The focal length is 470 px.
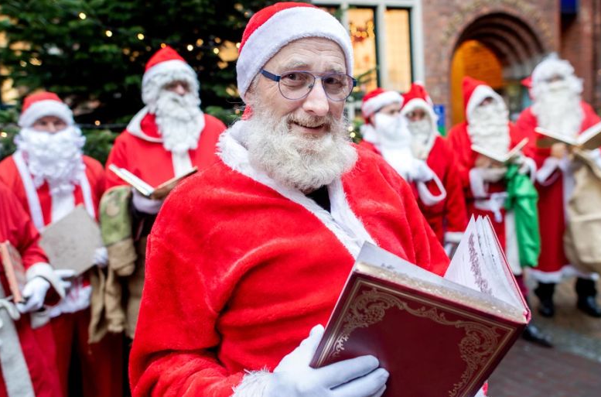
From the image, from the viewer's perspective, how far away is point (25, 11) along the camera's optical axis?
3661mm

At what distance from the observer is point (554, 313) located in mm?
4944

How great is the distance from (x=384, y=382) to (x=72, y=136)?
3.01 m

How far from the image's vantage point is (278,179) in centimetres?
135

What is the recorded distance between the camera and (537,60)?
11723 mm

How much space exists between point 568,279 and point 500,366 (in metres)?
2.71

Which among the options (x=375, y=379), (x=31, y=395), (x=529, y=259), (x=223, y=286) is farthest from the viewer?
(x=529, y=259)

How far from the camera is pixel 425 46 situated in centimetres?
1034

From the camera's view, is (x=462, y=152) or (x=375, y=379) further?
(x=462, y=152)

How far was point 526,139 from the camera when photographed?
4279mm

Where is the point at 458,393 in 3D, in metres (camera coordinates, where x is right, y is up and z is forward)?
(0.36, -0.44, 1.07)

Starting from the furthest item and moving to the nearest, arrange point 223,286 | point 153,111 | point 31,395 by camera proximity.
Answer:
point 153,111 > point 31,395 > point 223,286

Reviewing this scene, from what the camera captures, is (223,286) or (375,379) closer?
(375,379)

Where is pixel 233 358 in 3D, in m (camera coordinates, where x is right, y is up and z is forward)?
(-0.19, -0.45, 1.33)

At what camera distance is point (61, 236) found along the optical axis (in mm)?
2898

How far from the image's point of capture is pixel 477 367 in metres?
1.01

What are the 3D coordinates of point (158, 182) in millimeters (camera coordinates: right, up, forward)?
(-1000, 114, 3311)

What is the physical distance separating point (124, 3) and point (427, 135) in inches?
112

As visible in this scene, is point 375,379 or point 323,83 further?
point 323,83

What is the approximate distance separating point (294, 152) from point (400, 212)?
1.40ft

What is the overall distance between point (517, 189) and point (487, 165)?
1.11 feet

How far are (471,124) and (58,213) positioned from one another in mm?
3580

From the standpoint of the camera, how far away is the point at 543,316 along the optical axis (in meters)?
4.89
